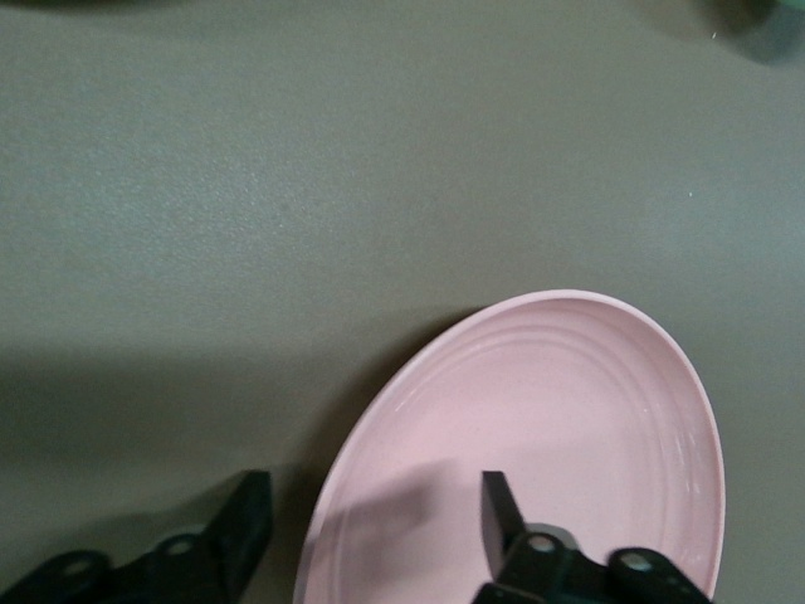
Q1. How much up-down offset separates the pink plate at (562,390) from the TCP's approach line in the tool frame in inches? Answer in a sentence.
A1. To bring the jaws onto the pink plate vertically in the wrist view, the gripper should travel 0.9 in up.

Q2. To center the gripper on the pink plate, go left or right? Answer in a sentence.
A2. To grasp the pink plate, the jaws have to slide right.

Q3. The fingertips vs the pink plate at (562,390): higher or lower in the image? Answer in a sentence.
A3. In the image, the fingertips appear lower than the pink plate at (562,390).

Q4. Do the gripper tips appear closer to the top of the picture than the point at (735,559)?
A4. Yes.

